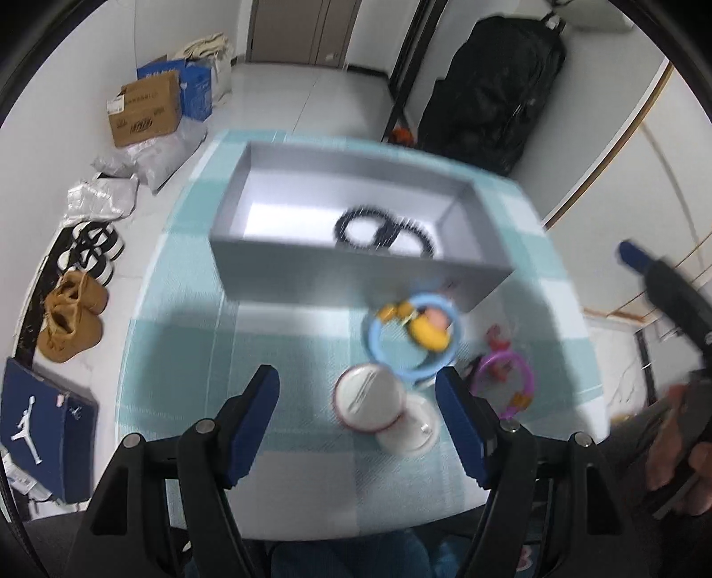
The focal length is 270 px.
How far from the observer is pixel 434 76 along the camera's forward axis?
821 millimetres

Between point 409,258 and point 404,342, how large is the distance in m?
0.067

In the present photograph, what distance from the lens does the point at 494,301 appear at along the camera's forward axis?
8.76 inches

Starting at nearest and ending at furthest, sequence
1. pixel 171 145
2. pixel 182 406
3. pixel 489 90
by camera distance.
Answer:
pixel 182 406 → pixel 489 90 → pixel 171 145

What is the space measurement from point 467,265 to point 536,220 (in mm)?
277

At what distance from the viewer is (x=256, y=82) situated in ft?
4.210

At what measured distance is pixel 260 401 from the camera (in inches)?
3.52

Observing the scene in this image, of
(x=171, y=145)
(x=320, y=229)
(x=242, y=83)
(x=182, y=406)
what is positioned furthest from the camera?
(x=242, y=83)

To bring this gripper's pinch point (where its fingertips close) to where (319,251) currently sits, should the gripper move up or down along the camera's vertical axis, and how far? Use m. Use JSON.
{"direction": "up", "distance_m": 0.059}

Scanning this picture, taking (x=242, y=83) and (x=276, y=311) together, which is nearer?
(x=276, y=311)

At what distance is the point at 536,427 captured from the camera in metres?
0.170

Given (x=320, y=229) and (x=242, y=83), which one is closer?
(x=320, y=229)

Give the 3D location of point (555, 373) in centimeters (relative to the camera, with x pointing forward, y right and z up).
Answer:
(20.0, 18.6, -6.6)

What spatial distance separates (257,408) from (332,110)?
154.6 cm

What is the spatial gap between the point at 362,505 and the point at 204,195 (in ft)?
0.867

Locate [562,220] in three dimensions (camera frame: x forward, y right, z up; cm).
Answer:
(39.2, 39.3, 15.6)

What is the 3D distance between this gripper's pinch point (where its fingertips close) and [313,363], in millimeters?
40

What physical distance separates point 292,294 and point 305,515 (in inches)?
5.18

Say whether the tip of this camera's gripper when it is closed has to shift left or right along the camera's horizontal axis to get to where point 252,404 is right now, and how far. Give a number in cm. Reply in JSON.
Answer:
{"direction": "left", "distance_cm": 3.4}

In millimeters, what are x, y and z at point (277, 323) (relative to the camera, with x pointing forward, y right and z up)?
(168, -49, -13)

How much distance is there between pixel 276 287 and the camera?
0.155 metres

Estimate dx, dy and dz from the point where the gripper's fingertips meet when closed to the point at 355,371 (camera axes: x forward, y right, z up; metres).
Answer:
(0.032, 0.000, -0.007)

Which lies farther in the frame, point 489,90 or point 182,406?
point 489,90

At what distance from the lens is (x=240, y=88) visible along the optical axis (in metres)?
1.191

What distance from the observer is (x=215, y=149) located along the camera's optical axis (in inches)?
9.42

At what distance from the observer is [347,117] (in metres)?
1.192
